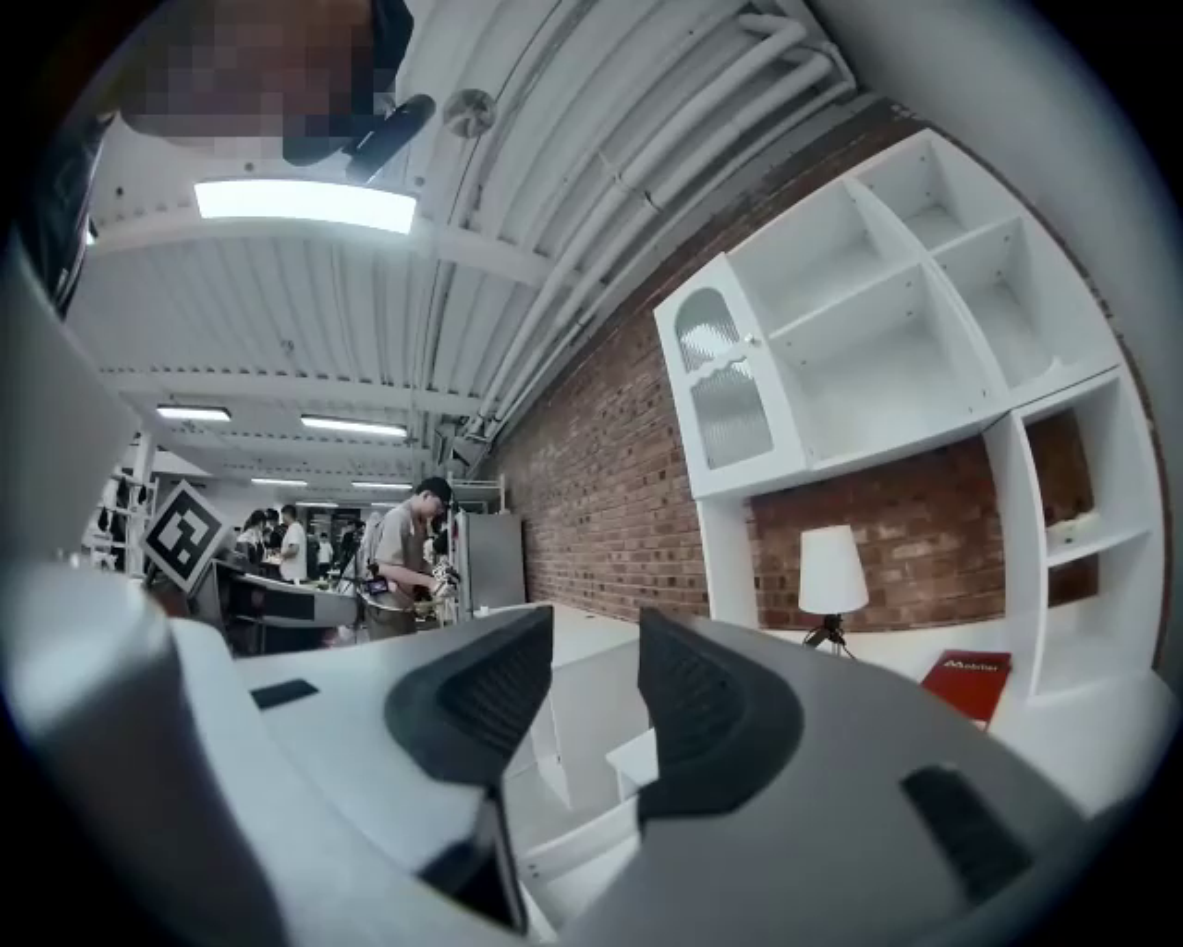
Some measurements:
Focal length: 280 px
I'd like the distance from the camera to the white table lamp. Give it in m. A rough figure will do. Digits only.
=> 0.46
